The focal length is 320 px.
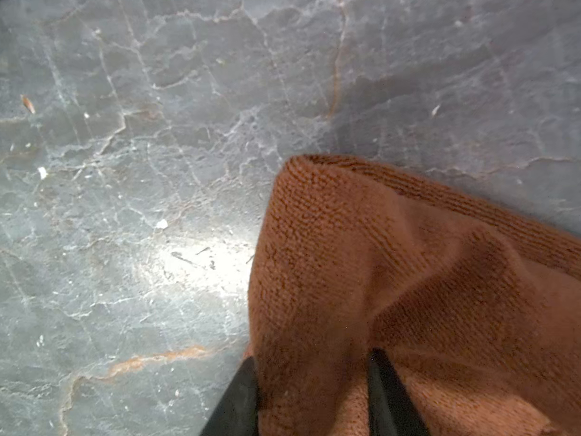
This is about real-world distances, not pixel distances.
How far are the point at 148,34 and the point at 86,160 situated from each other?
5.3cm

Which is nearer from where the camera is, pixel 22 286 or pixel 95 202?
pixel 95 202

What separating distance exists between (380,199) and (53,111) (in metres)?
0.127

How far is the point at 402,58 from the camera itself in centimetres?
9.9

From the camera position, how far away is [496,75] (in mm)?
95

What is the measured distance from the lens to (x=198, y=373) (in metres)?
0.152

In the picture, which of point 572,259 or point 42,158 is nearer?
point 572,259

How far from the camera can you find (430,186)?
0.347 feet

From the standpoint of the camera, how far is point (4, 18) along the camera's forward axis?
4.79 inches

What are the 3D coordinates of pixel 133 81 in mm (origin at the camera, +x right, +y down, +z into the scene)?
(-57, -47, 119)

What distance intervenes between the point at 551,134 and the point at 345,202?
0.070 m

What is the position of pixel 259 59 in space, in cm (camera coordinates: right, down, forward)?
(-1.0, -5.0, 10.7)

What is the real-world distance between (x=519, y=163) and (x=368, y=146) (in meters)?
0.050

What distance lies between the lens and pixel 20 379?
17.5 centimetres

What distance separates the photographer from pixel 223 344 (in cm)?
14.4

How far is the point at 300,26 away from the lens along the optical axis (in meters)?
0.102

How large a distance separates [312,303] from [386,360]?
25mm

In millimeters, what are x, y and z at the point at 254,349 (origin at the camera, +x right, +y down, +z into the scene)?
(-10, 34, 91)

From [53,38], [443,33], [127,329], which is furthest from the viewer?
[127,329]

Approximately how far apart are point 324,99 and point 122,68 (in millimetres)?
74

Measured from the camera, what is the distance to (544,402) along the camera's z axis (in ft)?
0.333

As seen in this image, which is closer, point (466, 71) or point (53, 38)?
point (466, 71)

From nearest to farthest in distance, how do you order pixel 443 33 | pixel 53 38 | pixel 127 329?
pixel 443 33 < pixel 53 38 < pixel 127 329
